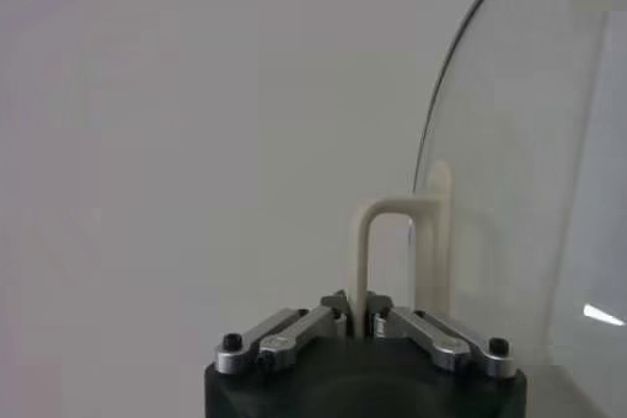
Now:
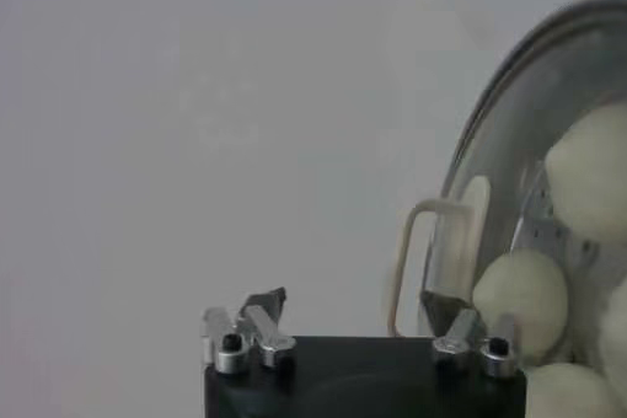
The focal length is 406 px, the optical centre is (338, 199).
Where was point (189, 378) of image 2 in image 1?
[260, 85]
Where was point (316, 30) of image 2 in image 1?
out of view
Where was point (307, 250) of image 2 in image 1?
out of view
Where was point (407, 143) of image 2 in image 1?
out of view
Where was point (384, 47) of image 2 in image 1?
out of view
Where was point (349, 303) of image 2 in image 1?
out of view
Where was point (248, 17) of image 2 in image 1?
out of view
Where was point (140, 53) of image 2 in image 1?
out of view
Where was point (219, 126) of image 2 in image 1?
out of view
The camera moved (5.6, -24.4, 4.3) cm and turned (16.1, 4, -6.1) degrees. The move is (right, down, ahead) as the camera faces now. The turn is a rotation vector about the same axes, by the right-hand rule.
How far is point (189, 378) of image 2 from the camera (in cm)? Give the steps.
In image 1: (260, 85)
Lens distortion: small
With the camera's turn undone = (260, 85) rotated by (-16.1, -4, 6.1) degrees = (240, 192)
Shift in y = 192 - 378 = -186 px
Pixels from centre = 192 - 199 = -7 px
Depth = (focal length · move down - pixels from centre · move ahead) / shift = (406 · (-24.4) - (-7) · 4.3) / (-186) = (-9906.4 - (-30.1)) / (-186) = -9876.3 / (-186) = 53.1 cm
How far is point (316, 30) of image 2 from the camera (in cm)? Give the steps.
In image 1: out of view, so can't triangulate
Depth ≈ 55.5 cm
